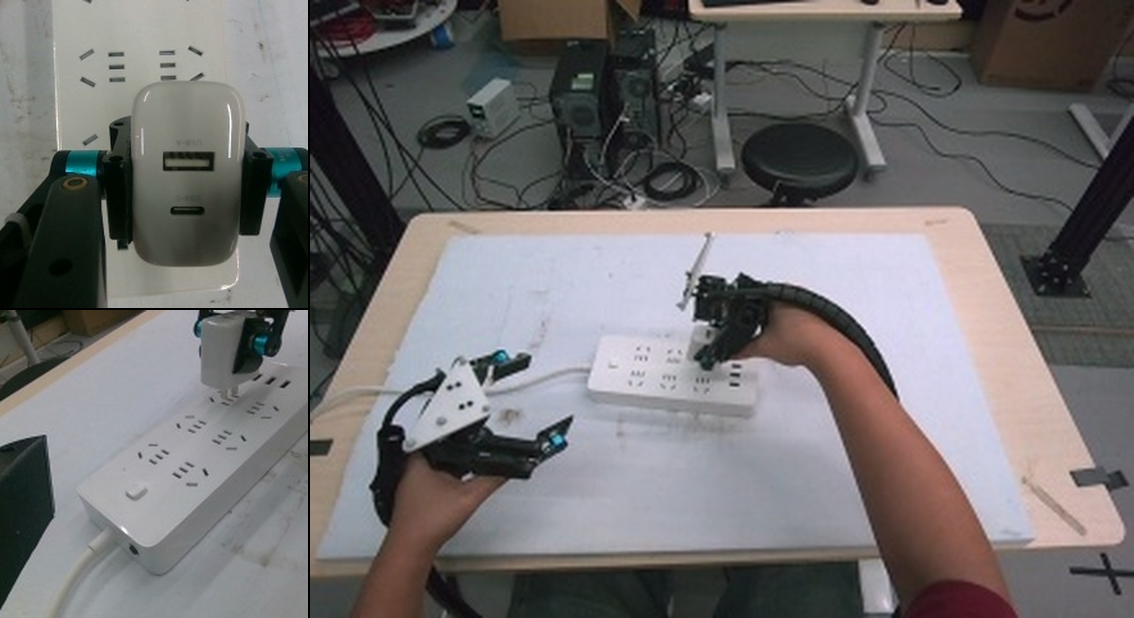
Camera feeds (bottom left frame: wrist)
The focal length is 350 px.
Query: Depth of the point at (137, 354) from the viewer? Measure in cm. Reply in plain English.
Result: Along the camera's viewing axis, the point at (137, 354) is 49.7 cm out.
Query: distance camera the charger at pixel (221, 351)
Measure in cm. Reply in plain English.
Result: In camera coordinates, the charger at pixel (221, 351) has a depth of 25.0 cm.
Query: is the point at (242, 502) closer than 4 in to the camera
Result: nope
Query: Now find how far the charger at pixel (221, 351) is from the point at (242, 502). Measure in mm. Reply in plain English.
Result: Measured in 3D, the distance from the point at (242, 502) to the charger at pixel (221, 351) is 109 mm.
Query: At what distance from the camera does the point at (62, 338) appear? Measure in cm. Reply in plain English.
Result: Looking through the camera, the point at (62, 338) is about 321.6 cm away.
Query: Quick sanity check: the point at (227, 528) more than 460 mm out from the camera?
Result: nope
